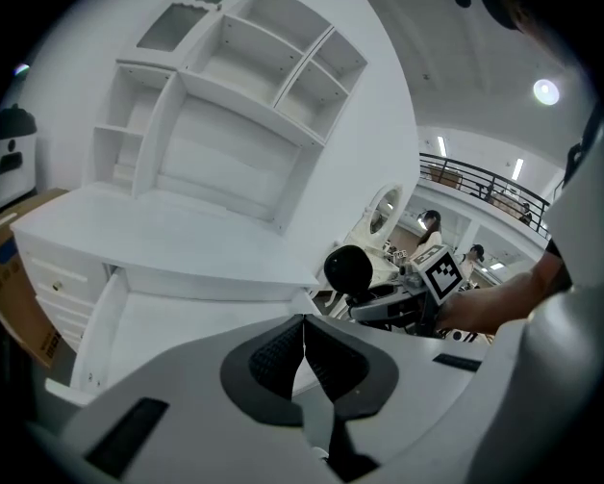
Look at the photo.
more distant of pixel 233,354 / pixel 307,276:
Pixel 307,276.
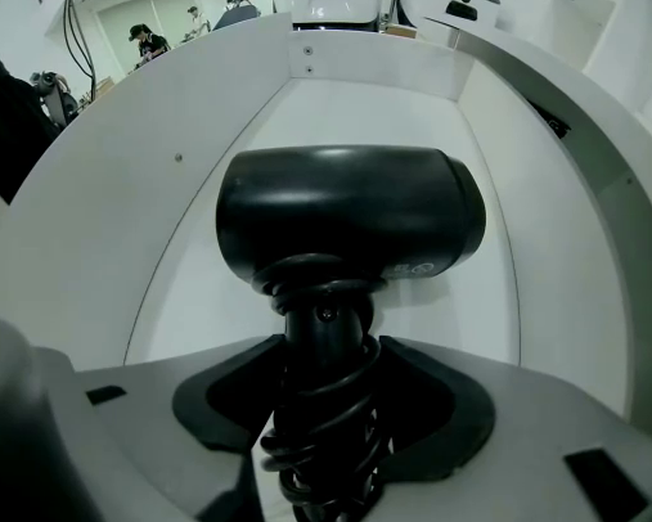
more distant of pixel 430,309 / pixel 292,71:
Pixel 292,71.
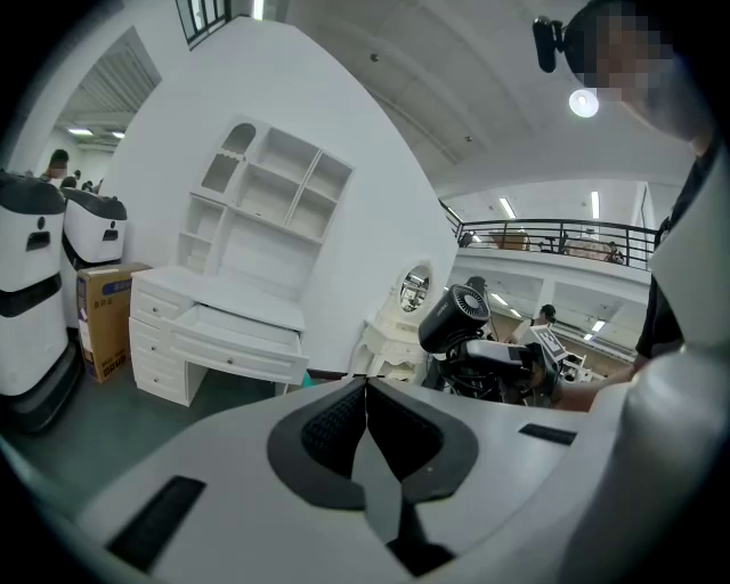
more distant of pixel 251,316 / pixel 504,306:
Pixel 504,306.
